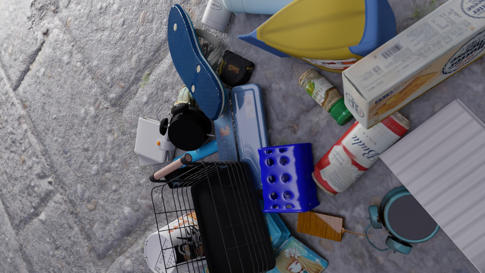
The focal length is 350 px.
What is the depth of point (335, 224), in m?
0.611
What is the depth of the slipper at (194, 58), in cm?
72.0
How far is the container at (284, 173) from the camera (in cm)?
62.4
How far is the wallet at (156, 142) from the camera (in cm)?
82.5
